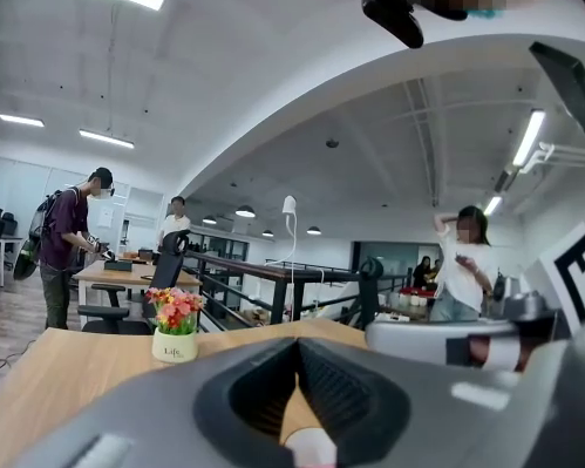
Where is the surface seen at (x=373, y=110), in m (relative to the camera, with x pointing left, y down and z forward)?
(-1.206, -1.876, 2.280)

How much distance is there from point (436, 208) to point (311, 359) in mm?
6367

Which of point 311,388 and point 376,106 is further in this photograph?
point 376,106

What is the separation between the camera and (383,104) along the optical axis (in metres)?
2.130

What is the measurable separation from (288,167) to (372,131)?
6.551ft

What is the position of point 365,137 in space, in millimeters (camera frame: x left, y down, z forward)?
(-1290, -1739, 2876)

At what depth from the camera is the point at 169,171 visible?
3.962 m

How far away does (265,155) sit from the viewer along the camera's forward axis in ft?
12.163

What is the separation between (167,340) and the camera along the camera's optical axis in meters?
0.336

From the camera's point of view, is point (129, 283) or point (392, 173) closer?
point (129, 283)

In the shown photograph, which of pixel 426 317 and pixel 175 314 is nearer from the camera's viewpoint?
pixel 175 314

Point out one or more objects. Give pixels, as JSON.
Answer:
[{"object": "cup", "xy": [313, 452]}]

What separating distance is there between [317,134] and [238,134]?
1849 mm

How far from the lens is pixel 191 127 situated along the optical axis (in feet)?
9.699

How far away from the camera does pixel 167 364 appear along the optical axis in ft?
1.034

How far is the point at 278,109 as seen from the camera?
1.170m

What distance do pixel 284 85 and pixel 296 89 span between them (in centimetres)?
35.1

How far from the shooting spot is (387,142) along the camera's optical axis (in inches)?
112.84
